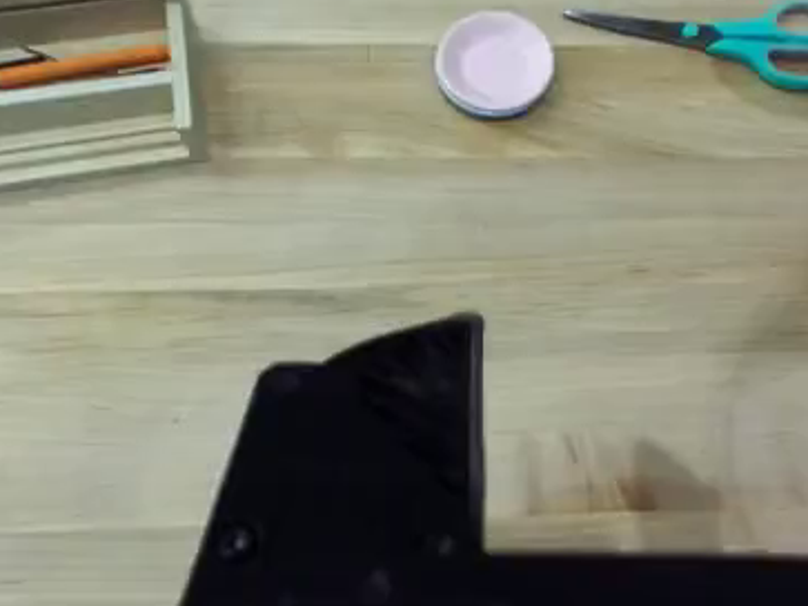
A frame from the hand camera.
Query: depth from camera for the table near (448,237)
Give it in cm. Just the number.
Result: 52.0
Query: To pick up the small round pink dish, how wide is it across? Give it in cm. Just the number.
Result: 8.3
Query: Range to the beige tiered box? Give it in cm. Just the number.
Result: 54.3
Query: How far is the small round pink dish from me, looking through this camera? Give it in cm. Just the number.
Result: 56.6
